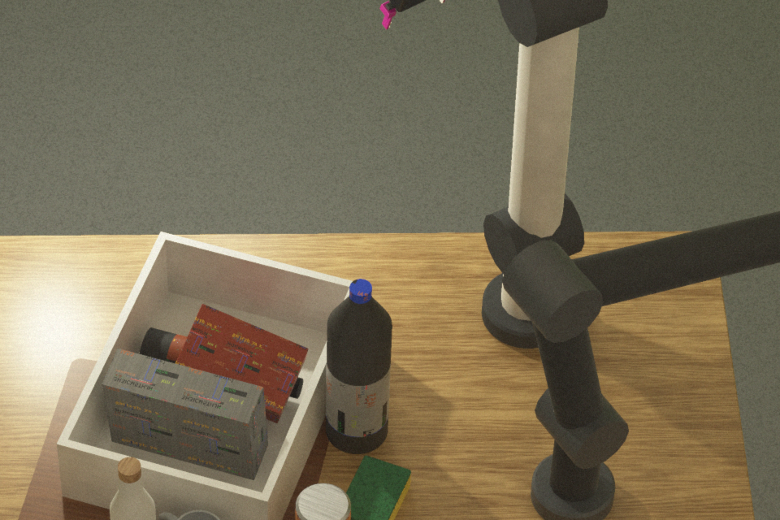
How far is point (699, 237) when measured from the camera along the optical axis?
3.643 metres

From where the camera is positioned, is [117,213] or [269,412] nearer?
[269,412]

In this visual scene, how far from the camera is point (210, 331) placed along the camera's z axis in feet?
12.843

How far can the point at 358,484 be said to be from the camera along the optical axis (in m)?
3.880

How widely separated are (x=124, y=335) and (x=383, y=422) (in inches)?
15.06

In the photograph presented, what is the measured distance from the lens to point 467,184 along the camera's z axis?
5.126m

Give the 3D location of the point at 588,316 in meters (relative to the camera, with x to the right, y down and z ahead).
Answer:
(0.247, 0.070, 3.513)

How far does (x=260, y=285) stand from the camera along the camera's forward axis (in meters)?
4.057

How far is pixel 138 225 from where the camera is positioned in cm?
504.0

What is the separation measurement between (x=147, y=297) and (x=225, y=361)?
192 millimetres

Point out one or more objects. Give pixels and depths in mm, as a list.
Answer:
- bottle (358,371): 3813 mm

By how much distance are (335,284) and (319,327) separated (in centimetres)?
10.6

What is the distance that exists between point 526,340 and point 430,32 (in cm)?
142.0

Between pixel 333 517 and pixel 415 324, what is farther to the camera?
pixel 415 324

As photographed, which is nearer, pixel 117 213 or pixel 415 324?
pixel 415 324

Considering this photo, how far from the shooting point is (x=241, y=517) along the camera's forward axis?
3.799 metres

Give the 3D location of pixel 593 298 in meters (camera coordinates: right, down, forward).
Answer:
(0.251, 0.048, 3.491)

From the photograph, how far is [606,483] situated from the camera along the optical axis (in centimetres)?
389.3
